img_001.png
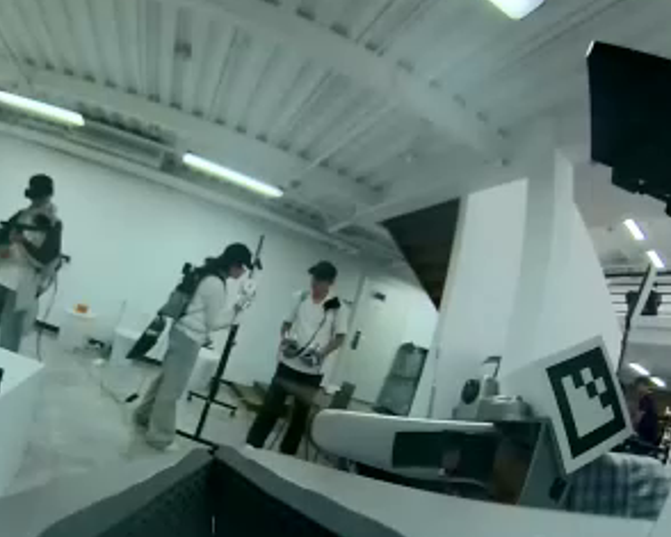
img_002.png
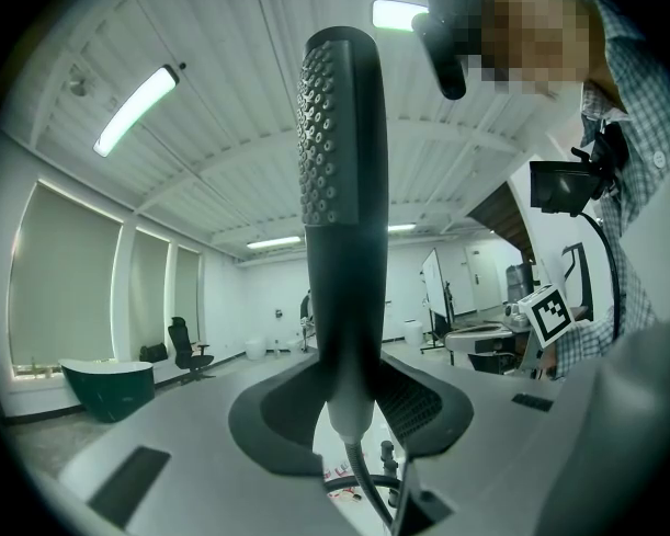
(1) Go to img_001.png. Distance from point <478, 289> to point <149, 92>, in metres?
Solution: 3.54
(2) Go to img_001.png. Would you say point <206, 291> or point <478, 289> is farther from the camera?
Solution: point <478, 289>
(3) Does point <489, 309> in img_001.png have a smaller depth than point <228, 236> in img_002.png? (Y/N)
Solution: Y.
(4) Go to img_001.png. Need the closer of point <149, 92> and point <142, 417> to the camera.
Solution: point <142, 417>
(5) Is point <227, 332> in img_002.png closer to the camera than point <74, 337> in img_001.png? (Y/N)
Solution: N.
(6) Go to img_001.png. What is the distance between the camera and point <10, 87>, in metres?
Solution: 2.51
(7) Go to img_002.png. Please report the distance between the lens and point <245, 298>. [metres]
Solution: 4.59
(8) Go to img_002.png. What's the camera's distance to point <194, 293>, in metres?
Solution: 3.03
